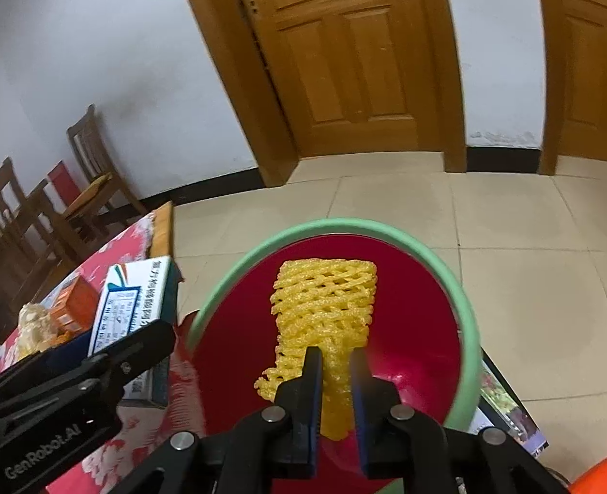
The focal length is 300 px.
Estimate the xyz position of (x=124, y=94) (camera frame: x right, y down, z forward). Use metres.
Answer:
(-1.038, -0.890, 1.314)

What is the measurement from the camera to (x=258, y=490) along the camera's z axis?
0.05m

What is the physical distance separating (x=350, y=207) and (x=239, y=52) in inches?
35.30

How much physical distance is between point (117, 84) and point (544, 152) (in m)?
2.17

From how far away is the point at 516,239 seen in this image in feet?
2.65

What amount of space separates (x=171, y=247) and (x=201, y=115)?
127.6 centimetres

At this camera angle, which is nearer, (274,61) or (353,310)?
(353,310)

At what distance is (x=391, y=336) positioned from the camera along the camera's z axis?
34.0 centimetres

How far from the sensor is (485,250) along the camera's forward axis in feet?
2.70

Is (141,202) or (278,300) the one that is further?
(141,202)

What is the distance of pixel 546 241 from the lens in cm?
75.5

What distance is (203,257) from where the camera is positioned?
4.306ft

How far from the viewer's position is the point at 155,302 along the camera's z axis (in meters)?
0.15

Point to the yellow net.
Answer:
(327, 298)

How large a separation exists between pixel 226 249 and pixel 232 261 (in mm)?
99

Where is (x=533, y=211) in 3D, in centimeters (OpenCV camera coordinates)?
(84.8, -16.2, 86.4)

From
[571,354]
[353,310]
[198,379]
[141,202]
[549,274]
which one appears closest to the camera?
[353,310]

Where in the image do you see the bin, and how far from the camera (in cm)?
(462, 298), 16.7 cm

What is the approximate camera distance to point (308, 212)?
1.28 metres
